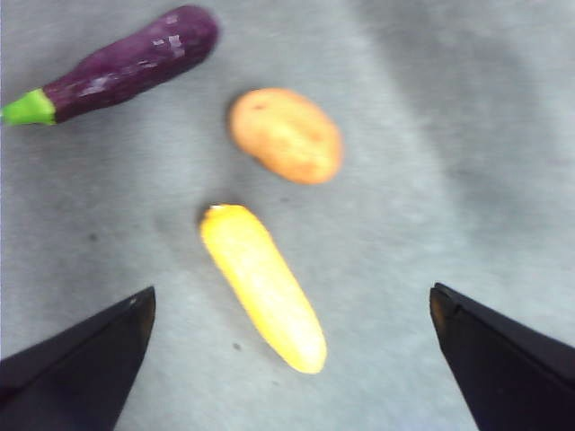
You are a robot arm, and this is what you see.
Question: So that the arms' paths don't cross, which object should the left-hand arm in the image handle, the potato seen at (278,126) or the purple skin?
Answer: the purple skin

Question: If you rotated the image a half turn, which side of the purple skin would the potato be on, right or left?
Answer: left

